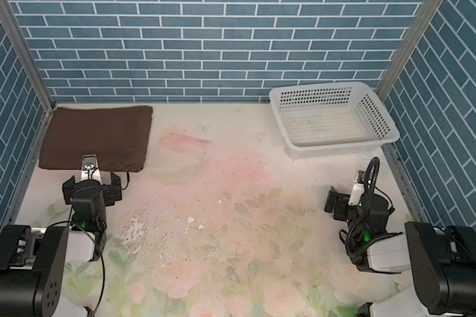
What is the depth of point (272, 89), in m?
1.140
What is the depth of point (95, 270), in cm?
86.9
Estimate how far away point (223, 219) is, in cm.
95.5
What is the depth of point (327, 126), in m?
1.173
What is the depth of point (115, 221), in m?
0.958
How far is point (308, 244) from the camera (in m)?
0.913
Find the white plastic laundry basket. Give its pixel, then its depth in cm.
(313, 120), 118.8 cm
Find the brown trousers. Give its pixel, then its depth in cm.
(119, 138), 111.9 cm
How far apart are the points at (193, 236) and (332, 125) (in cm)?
61.6
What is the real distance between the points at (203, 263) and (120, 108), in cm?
59.7
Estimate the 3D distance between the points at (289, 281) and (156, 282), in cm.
33.0
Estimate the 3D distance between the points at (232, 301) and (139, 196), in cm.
38.7
